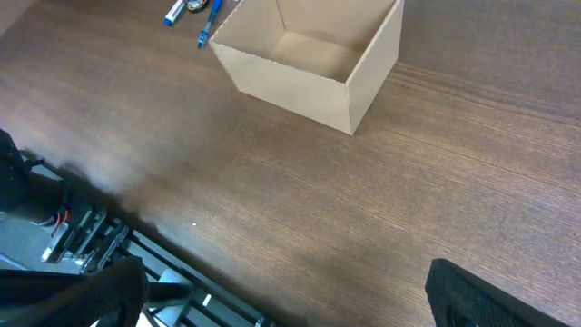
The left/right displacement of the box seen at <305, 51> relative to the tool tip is 1 inch to the right.
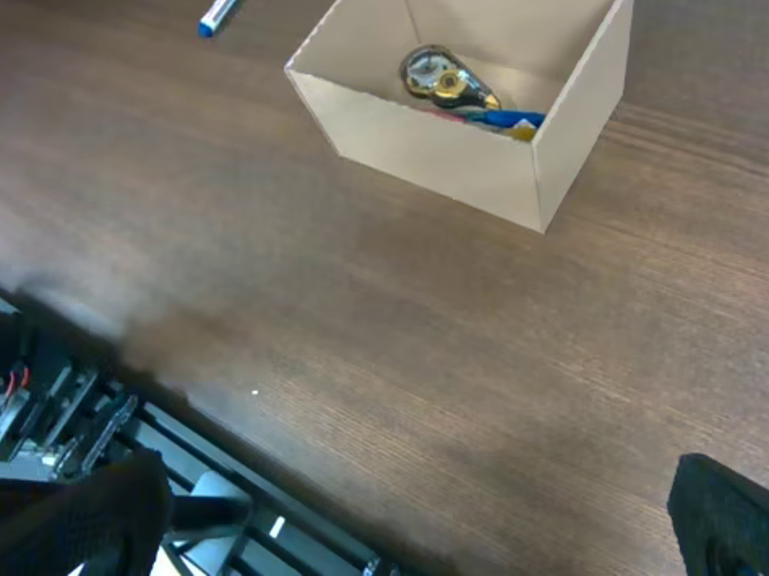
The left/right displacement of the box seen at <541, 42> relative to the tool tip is 3 inches to the right.
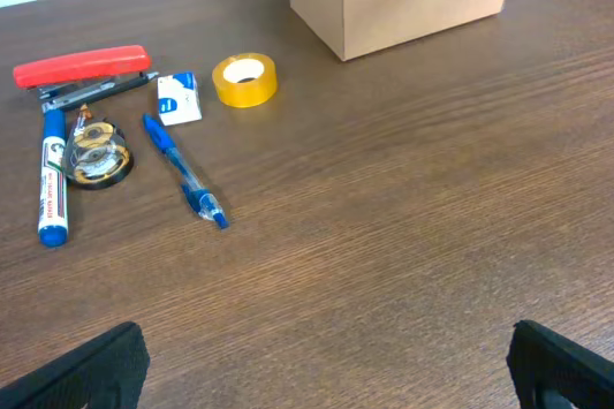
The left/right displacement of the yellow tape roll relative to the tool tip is 3 inches to the left.
